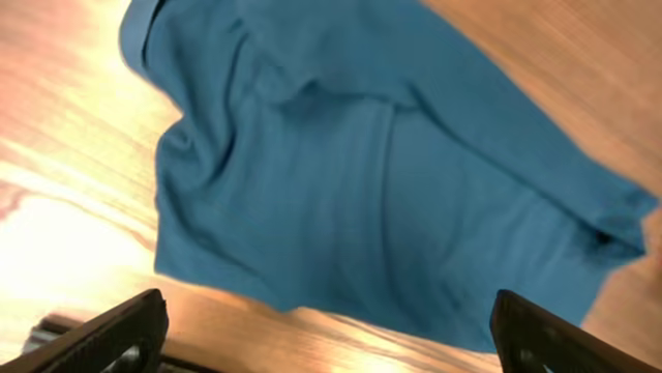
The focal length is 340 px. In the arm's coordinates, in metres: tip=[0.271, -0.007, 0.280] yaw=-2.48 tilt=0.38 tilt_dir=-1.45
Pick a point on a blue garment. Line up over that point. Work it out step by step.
Blue garment: pixel (378, 191)
Going straight down, the gripper lands at: (278, 183)
Gap right in the image ≈ 0.118 m
Gap up in the image ≈ -0.012 m
Image right, in the arm's axes = (cos(yaw), sin(yaw)) = (cos(-2.48), sin(-2.48)) = (-0.789, -0.614)
Image up, in the arm's axes = (-sin(yaw), cos(yaw)) = (0.614, -0.789)
Move = gap right × image right + gap up × image up = 0.118 × (-0.789, -0.614) + (-0.012) × (0.614, -0.789) = (-0.100, -0.063) m
New position = tip + move = (0.271, -0.007) + (-0.100, -0.063) = (0.171, -0.070) m
Length of the move = √((-0.100)² + (-0.063)²) = 0.118 m
Already lined up (within 0.02 m)? 0.118 ≥ 0.02, so no
